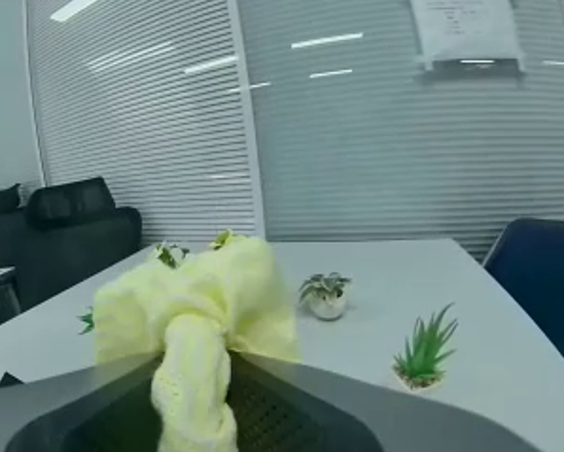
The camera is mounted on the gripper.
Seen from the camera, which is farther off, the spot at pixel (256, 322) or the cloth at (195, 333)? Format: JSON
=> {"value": "spot at pixel (256, 322)"}
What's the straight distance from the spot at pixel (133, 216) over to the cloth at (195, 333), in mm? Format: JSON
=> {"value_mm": 1027}
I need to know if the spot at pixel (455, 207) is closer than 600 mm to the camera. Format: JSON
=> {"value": false}
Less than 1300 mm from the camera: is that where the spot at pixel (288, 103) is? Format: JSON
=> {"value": true}
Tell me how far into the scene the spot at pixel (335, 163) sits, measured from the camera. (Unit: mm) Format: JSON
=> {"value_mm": 889}
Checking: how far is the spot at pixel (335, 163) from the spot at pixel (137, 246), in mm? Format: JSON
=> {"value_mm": 764}
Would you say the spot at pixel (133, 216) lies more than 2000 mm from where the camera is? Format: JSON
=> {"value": false}
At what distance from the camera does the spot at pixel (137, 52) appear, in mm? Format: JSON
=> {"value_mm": 871}
